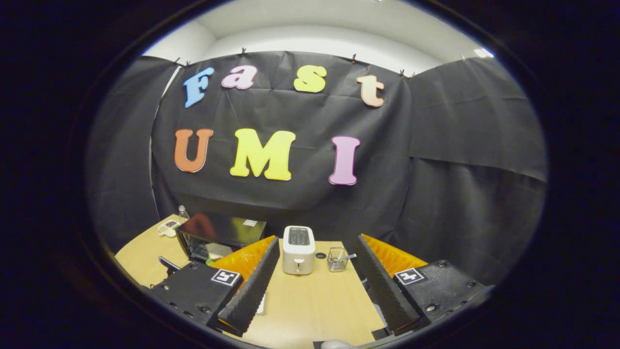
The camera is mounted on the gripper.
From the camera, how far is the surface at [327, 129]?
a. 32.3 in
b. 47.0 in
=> a
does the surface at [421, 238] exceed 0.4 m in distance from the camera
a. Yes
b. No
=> a
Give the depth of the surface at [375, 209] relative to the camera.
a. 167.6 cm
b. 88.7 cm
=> b
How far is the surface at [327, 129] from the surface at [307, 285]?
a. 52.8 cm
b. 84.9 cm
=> b
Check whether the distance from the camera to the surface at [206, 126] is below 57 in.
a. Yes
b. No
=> a
